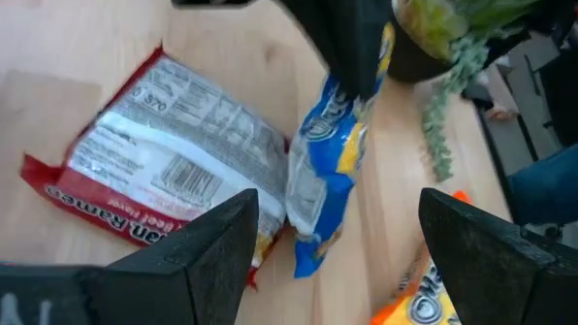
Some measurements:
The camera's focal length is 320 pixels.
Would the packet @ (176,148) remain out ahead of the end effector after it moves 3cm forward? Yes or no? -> yes
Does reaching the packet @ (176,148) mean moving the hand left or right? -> Confirmed: left.
